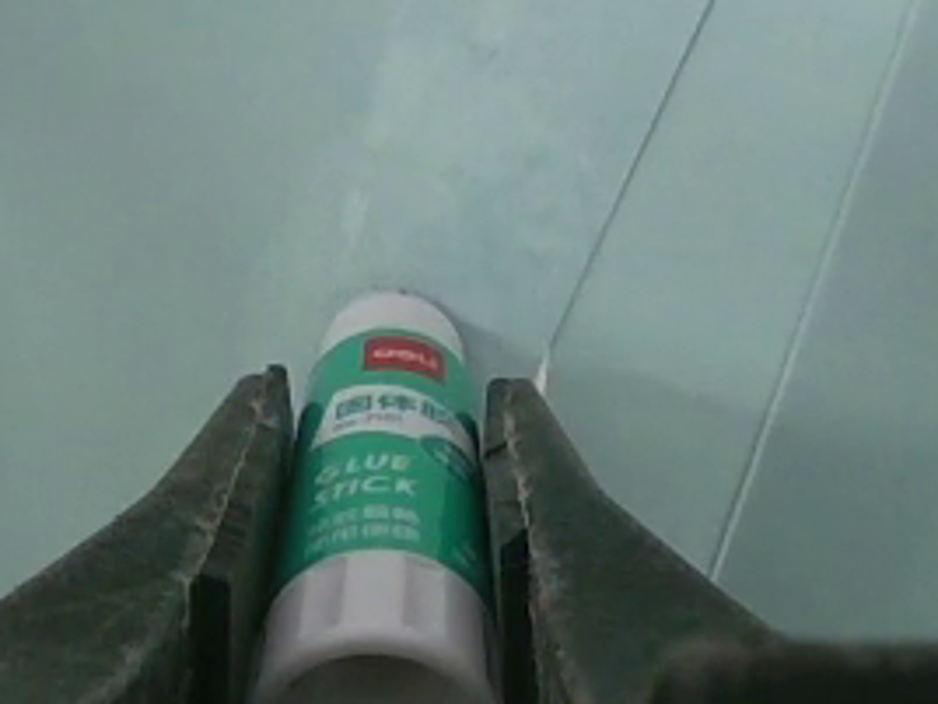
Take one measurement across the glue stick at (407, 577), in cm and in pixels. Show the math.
Actual size: about 1.7 cm
Edges: (278, 577), (488, 577)
Size in pixels = 488 - 278 = 210 px
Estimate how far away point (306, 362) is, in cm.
17.2
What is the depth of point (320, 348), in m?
0.16
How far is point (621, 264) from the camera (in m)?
0.17
